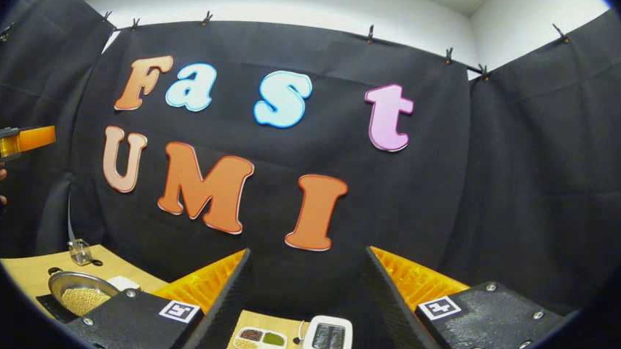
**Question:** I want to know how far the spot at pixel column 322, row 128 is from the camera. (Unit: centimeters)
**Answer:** Close to 74.9 cm.

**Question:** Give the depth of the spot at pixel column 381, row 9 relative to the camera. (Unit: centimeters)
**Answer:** Estimated at 117.9 cm.

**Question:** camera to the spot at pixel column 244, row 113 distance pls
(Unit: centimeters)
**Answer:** That's 77.3 cm.

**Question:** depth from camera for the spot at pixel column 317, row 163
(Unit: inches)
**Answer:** That's 30.0 in.

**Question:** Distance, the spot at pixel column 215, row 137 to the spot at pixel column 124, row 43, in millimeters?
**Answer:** Straight line: 888 mm.

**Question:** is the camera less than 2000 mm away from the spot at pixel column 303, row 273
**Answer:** Yes.

